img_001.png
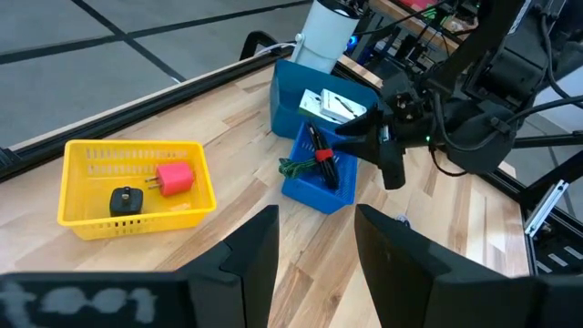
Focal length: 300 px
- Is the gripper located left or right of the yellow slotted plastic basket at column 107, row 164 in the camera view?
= right
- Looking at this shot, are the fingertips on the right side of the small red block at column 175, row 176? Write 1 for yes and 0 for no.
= 1
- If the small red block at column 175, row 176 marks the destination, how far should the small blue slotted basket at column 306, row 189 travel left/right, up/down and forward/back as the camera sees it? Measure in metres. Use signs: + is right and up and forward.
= (-0.173, +0.022, -0.063)
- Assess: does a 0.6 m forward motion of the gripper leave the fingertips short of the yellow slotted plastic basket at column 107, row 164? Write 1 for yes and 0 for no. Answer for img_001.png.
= 0
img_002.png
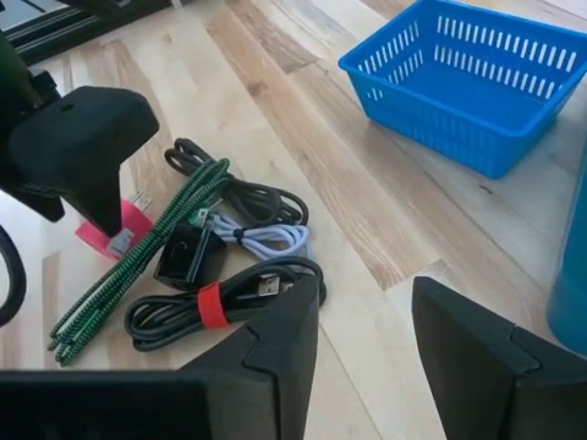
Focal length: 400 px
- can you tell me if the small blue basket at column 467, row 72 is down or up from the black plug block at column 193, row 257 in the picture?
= up
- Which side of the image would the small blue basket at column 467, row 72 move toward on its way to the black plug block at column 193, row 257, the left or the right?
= left
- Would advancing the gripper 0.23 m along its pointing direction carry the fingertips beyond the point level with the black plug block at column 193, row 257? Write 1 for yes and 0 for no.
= 1
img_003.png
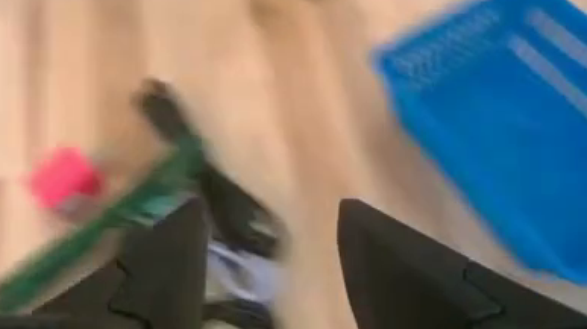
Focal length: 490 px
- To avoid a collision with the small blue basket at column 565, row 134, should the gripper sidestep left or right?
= left
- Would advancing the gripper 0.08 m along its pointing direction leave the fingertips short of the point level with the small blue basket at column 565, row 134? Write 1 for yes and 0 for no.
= 1
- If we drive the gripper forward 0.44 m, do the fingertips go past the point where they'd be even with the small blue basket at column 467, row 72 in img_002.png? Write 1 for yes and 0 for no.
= 1
